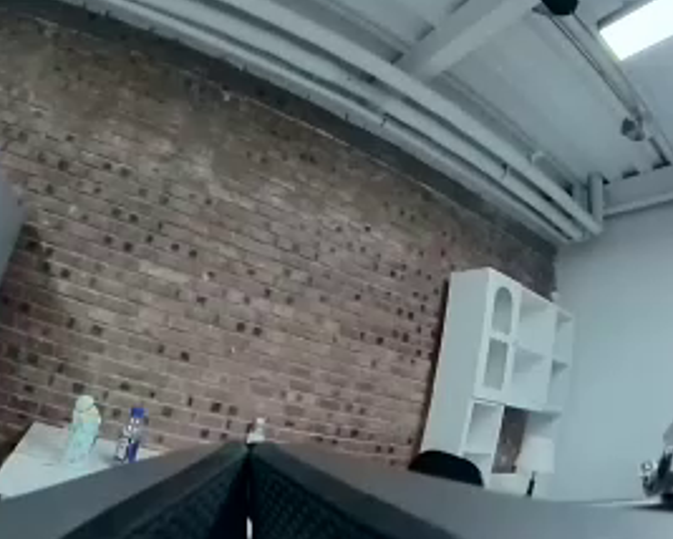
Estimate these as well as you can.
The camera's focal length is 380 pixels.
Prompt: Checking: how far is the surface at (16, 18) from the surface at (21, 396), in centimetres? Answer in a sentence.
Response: The straight-line distance between the surface at (16, 18) and the surface at (21, 396) is 164.8cm.

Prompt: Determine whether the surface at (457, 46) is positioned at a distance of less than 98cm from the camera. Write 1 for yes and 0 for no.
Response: 0

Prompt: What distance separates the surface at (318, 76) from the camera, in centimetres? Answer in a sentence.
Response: The surface at (318, 76) lies at roughly 169.3cm from the camera.

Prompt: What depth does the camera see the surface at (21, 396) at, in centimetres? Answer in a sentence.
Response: The surface at (21, 396) appears at a camera distance of 103.3cm.

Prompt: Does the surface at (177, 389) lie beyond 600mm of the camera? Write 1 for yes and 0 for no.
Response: 1

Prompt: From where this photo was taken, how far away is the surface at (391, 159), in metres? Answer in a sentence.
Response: The distance from the camera to the surface at (391, 159) is 2.136m.

